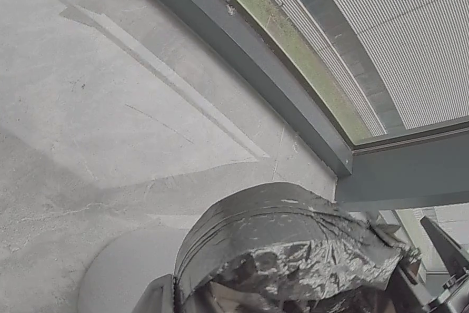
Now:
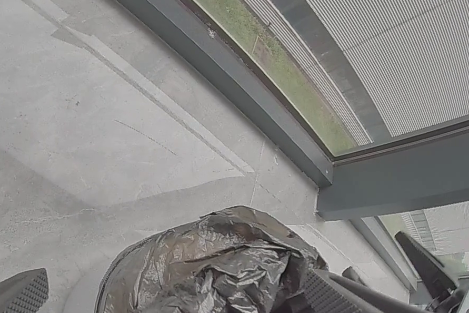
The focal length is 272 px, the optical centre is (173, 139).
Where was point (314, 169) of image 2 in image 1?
[334, 158]
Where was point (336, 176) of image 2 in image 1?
[355, 166]
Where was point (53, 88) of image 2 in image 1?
[56, 69]
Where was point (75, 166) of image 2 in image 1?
[80, 157]
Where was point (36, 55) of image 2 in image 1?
[37, 32]
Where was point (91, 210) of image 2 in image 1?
[98, 205]
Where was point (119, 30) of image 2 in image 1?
[129, 4]
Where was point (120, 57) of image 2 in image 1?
[131, 35]
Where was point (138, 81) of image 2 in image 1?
[150, 62]
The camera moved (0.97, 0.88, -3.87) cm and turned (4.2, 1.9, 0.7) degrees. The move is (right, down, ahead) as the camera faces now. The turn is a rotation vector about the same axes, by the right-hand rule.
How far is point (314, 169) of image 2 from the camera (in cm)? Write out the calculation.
In image 1: (334, 158)
Lens distortion: too large to triangulate
Depth ≈ 64.5 cm
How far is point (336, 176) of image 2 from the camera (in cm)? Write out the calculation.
In image 1: (355, 166)
Lens distortion: too large to triangulate
Depth ≈ 67.8 cm
